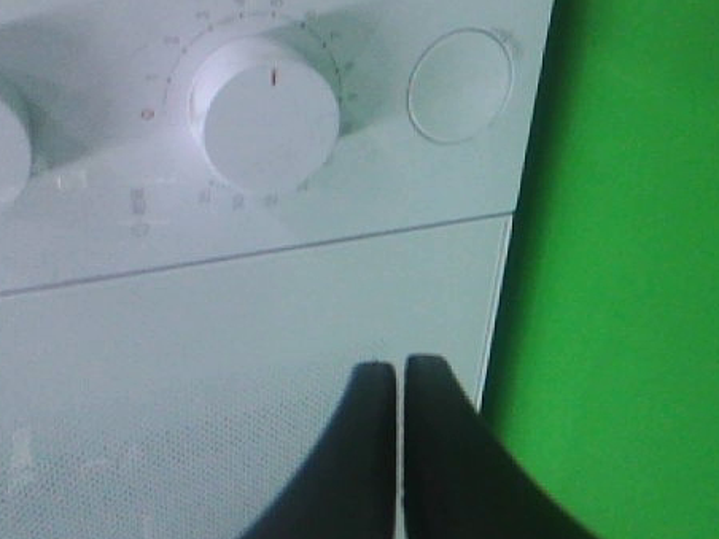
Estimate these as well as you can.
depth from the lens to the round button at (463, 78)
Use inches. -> I'd estimate 9 in.
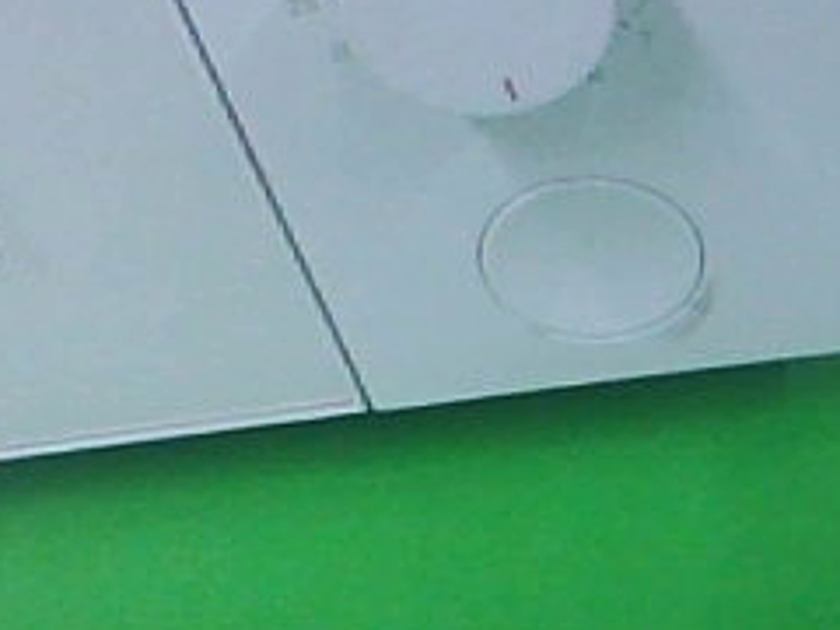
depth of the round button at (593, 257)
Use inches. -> I'd estimate 11 in.
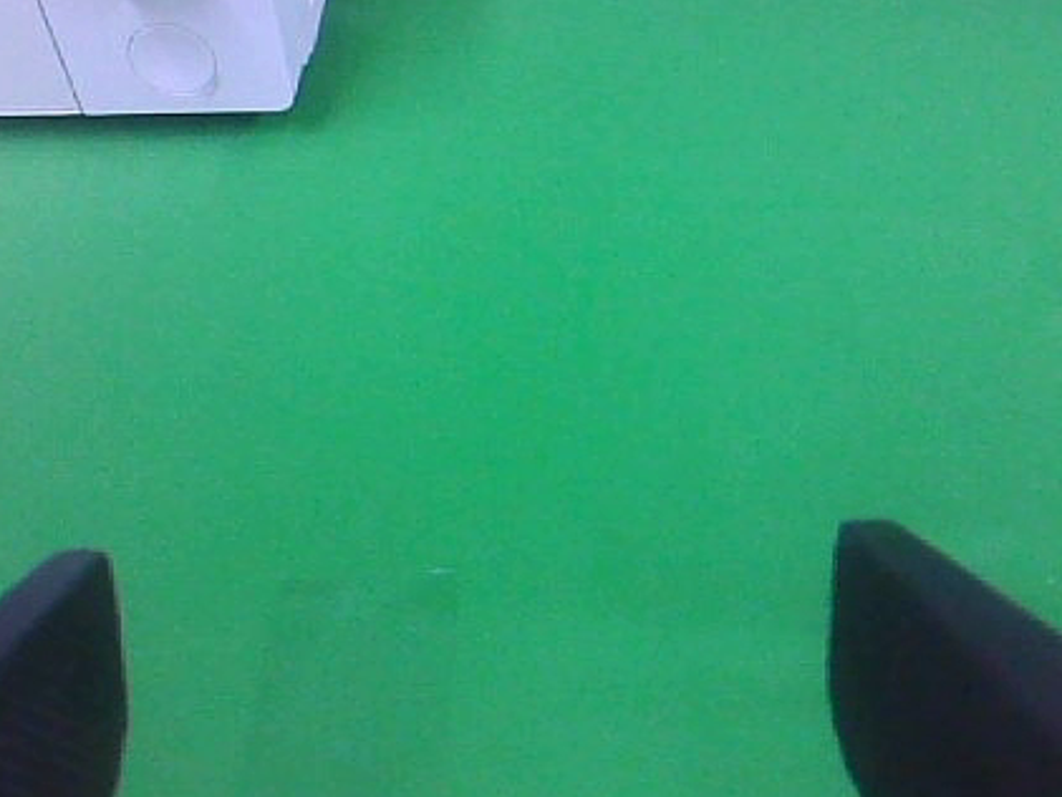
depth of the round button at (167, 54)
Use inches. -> I'd estimate 20 in.
